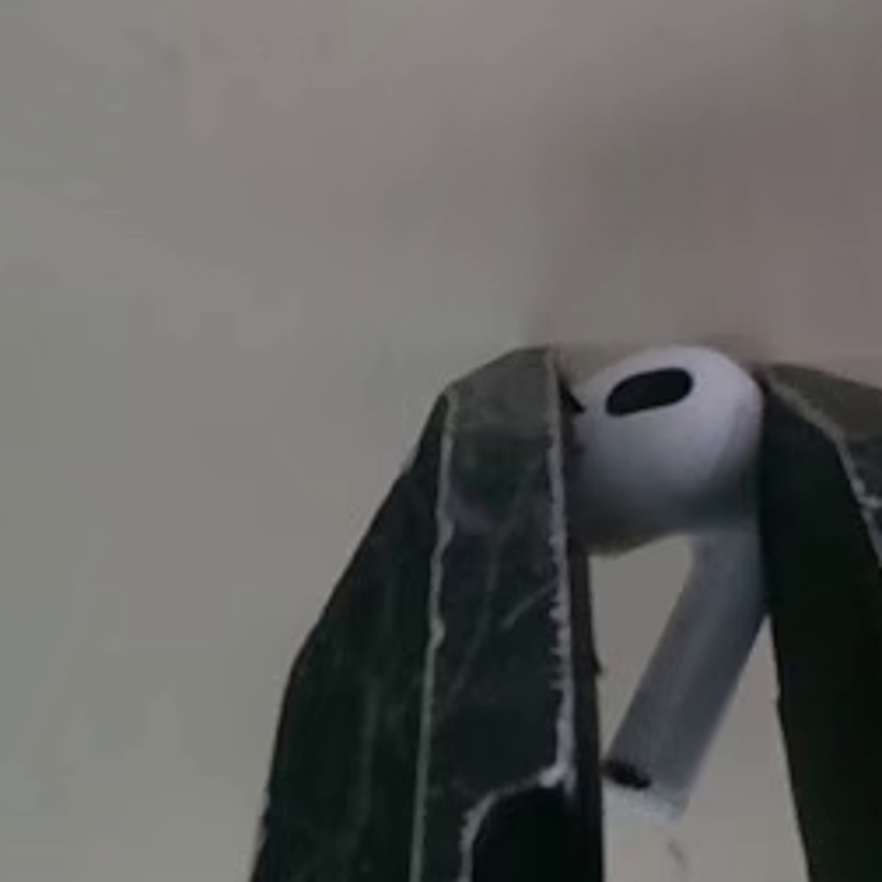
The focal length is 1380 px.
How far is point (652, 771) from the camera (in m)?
0.092
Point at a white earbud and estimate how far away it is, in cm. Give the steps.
Location: (666, 421)
Edges: (666, 351), (674, 813)
Size in the image = √((674 − 666)² + (813 − 351)²) = 462 px
True size ≈ 3.1 cm
Distance from the camera = focal length × true size / size in the image = 1380 × 3.1 / 462 = 9.3 cm
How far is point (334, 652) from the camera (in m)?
0.068
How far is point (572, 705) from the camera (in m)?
0.062
